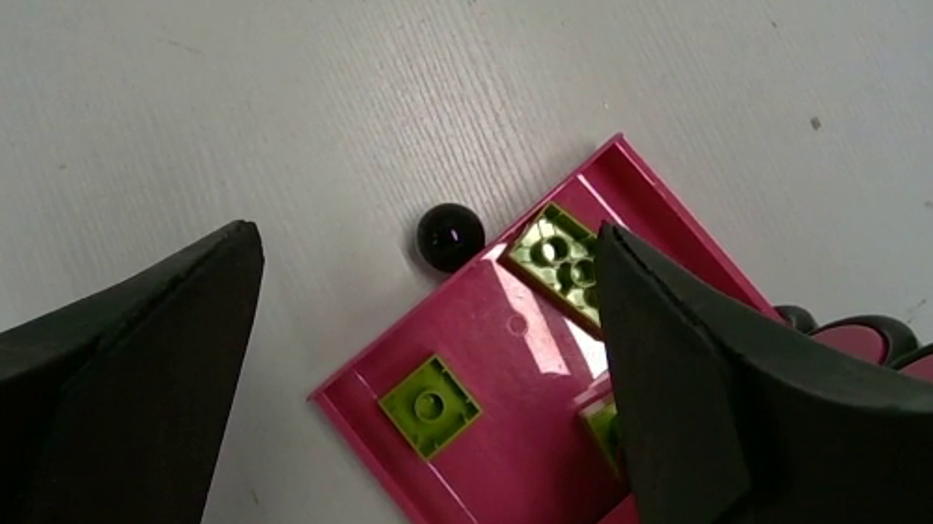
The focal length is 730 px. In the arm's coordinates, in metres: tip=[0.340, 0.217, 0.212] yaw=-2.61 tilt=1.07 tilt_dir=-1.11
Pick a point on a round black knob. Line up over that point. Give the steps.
Round black knob: at (450, 234)
Where the gripper would land: (386, 269)
Error right in the picture ≈ 0.025 m
Error up in the picture ≈ 0.014 m
Picture right, in the arm's axes = (cos(yaw), sin(yaw)) = (cos(-2.61), sin(-2.61)) = (-0.862, -0.507)
Picture up, in the arm's axes = (-sin(yaw), cos(yaw)) = (0.507, -0.862)
Move = error right * picture right + error up * picture up = 0.025 * (-0.862, -0.507) + 0.014 * (0.507, -0.862) = (-0.014, -0.025) m
New position = tip + move = (0.340, 0.217) + (-0.014, -0.025) = (0.326, 0.192) m
Distance to move = sqrt((-0.014)^2 + (-0.025)^2) = 0.029 m
Lined up before the move (within 0.02 m)? 0.029 >= 0.02, so no
